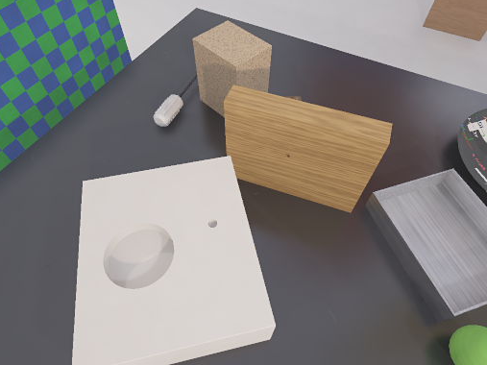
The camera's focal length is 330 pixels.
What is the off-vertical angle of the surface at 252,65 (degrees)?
0

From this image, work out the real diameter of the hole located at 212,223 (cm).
0.8

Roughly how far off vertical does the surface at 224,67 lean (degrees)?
0

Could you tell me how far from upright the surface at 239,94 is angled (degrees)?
90

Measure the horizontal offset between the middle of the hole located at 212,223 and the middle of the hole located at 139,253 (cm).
6.2

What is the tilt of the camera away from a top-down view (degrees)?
35

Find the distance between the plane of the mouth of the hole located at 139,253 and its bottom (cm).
1.2

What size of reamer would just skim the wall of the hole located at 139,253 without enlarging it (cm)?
5.5

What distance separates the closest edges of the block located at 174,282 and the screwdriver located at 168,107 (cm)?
10.2

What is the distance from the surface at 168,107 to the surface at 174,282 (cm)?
23.2

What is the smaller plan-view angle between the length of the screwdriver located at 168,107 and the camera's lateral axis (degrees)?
66

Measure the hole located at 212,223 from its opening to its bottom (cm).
0.4

